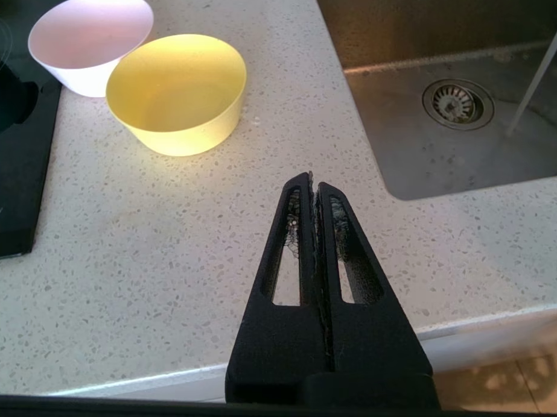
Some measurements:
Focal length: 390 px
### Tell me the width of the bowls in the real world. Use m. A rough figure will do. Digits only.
0.12

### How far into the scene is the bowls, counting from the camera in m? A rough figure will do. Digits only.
0.39

